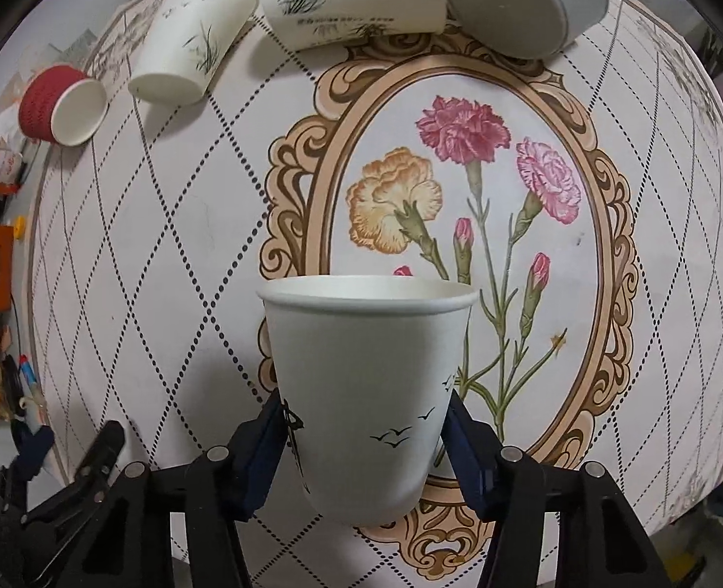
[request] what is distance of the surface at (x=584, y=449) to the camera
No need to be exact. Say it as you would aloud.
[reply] Five inches.
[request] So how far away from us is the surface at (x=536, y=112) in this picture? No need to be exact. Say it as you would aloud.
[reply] Five inches.
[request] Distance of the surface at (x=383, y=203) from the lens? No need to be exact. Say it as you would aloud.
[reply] Six inches.
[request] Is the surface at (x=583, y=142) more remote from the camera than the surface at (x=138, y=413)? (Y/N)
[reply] N.
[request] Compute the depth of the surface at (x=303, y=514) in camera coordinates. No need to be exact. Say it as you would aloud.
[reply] Six inches.
